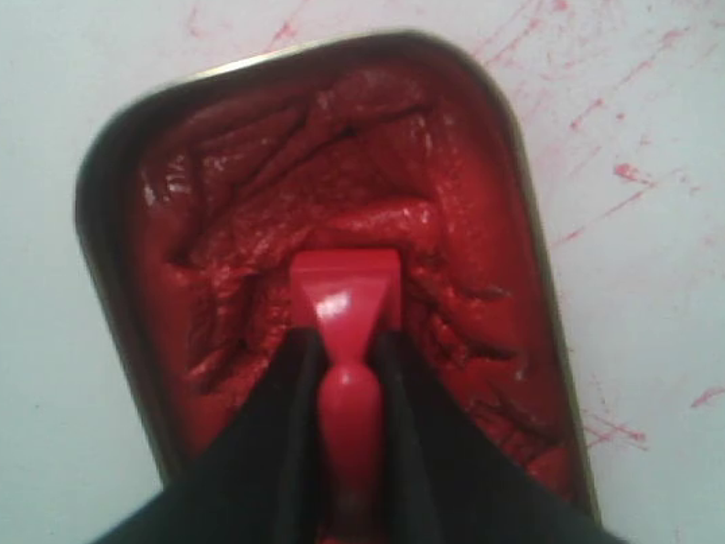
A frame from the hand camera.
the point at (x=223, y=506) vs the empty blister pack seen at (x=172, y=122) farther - not visible
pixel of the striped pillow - can't see any striped pillow
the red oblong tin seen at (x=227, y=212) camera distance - 14 centimeters
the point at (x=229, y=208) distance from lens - 14 centimeters
